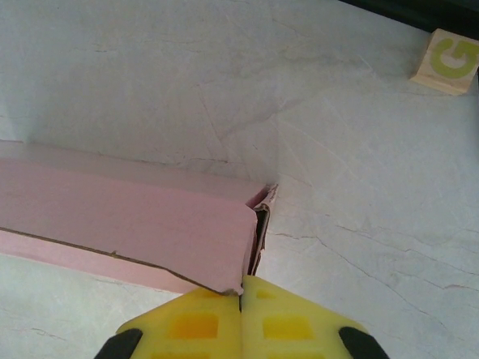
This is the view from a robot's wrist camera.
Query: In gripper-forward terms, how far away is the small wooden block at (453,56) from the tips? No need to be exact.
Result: Estimated 13 cm.
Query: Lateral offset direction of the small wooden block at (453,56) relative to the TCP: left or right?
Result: Right for the small wooden block at (453,56).
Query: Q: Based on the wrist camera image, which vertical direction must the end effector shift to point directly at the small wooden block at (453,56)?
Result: Shift up, then it points at the small wooden block at (453,56).
